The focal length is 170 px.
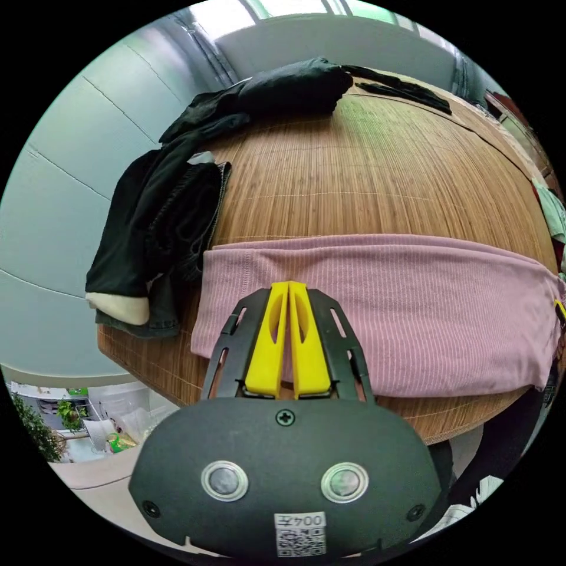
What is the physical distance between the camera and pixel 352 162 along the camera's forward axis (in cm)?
20.9

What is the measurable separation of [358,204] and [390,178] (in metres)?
0.083

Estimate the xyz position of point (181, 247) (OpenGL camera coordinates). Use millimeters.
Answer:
(-137, 54, -192)

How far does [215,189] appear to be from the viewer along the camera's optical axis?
0.746 ft

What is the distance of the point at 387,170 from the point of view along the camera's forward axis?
19.1cm

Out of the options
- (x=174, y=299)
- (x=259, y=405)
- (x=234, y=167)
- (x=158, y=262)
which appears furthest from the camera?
(x=234, y=167)

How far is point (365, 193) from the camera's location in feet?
0.631

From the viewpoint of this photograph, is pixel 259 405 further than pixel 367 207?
No

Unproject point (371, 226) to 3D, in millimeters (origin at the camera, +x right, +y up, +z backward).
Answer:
(107, 76, -180)

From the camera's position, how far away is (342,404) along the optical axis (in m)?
0.050

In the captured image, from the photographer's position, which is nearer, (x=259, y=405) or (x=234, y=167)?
(x=259, y=405)

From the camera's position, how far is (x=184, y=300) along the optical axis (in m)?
0.223

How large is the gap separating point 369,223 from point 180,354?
1.022ft

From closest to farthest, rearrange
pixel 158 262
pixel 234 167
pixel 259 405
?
pixel 259 405
pixel 158 262
pixel 234 167

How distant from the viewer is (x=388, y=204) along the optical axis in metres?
0.180

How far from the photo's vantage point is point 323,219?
197mm

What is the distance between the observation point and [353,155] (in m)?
0.212

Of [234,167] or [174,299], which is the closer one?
[174,299]

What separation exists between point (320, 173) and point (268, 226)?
12.1cm

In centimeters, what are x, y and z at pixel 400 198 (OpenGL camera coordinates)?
(15.9, 12.3, -17.7)

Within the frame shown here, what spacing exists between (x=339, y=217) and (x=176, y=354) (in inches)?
11.63

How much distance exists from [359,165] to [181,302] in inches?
13.70

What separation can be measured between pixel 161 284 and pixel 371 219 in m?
0.291
